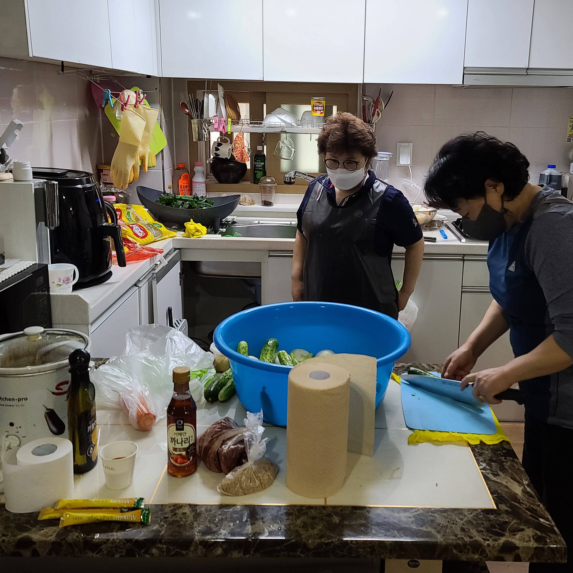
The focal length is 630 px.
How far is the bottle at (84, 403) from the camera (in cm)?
127.5
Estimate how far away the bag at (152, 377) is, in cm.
160.8
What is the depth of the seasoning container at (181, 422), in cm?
128.1
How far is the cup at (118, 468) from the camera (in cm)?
126.1
